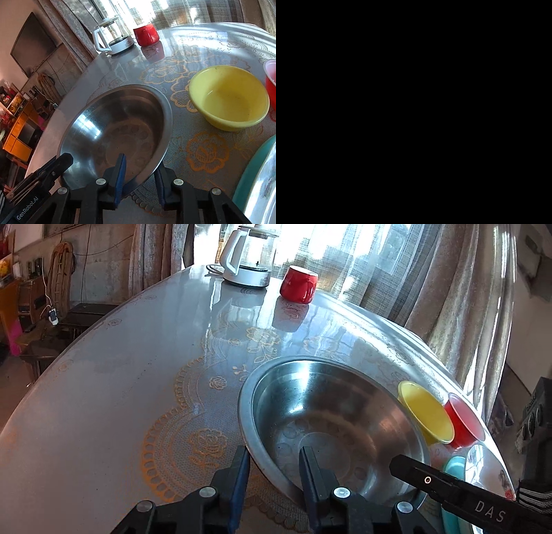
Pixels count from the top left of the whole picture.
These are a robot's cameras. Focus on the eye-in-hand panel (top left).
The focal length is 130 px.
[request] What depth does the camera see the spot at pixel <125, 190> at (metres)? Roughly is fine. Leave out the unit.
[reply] 0.09
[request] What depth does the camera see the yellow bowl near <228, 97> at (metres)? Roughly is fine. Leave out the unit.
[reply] 0.17
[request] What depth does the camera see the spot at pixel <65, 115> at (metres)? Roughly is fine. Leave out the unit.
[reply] 0.36
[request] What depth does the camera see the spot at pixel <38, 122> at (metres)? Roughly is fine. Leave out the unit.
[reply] 2.00
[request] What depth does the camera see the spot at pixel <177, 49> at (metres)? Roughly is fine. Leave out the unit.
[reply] 0.34
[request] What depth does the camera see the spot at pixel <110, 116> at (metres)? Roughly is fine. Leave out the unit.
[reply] 0.21
